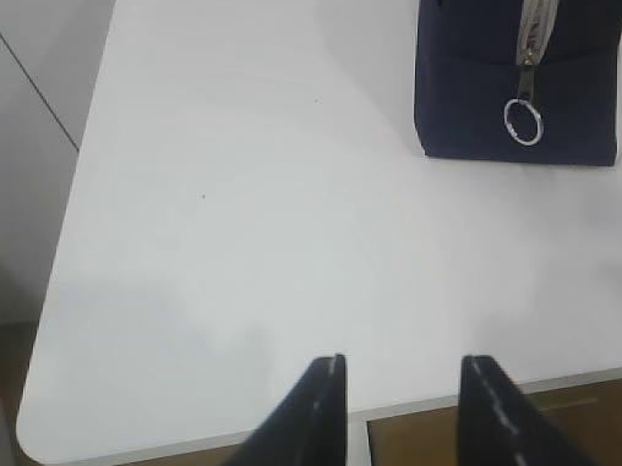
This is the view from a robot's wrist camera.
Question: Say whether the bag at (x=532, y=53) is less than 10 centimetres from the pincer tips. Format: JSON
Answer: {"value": false}

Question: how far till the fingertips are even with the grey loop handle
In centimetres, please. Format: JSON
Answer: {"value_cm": 28.7}

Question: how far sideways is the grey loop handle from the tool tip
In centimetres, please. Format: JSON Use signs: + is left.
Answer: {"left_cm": -8.1}

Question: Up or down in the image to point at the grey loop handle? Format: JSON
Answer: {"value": "up"}

